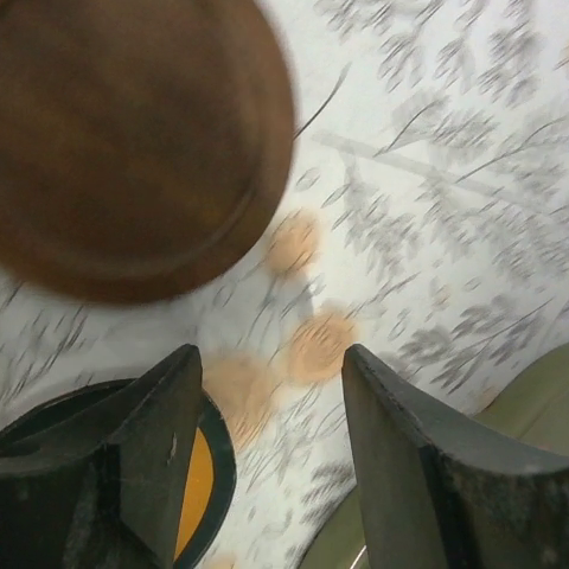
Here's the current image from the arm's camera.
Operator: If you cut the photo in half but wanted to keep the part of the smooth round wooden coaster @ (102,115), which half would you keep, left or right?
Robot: left
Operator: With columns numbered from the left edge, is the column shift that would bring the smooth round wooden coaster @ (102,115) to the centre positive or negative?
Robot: positive
